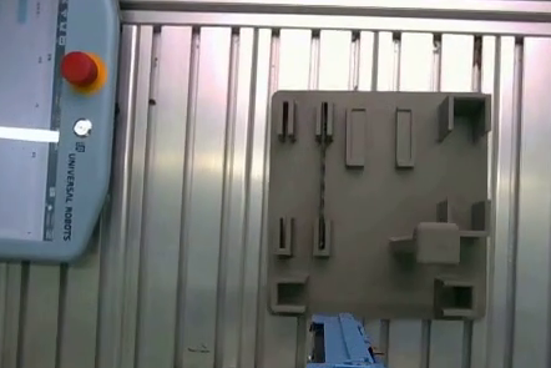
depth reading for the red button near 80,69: 0.431m.
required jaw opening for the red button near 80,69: 0.030m.
